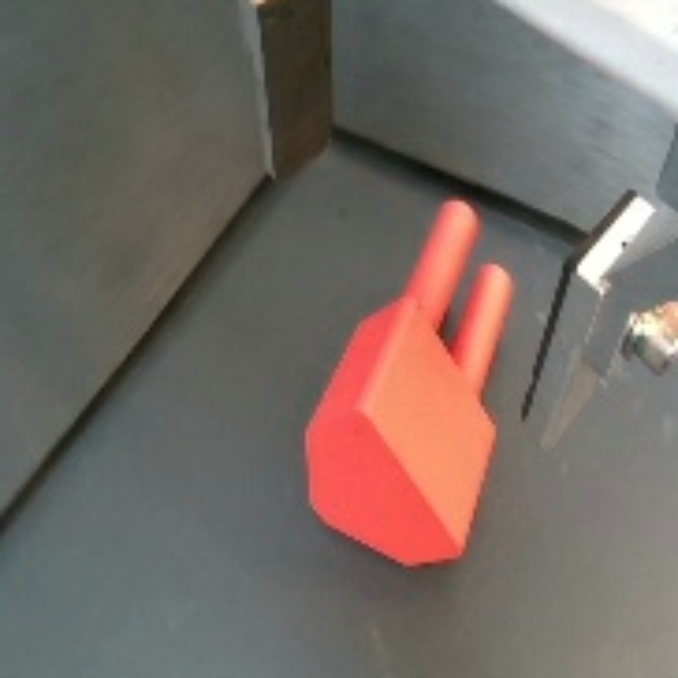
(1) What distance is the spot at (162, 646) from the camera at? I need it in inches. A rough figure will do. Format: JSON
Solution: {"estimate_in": 8}
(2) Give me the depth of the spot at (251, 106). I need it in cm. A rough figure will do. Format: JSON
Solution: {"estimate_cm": 30}
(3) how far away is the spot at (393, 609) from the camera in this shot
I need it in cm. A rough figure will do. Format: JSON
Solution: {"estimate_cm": 19}
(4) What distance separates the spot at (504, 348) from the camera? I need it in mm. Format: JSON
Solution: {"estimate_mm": 251}
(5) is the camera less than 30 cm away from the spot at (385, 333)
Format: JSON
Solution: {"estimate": true}
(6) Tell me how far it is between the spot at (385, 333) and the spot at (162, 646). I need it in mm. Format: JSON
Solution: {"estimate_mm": 107}
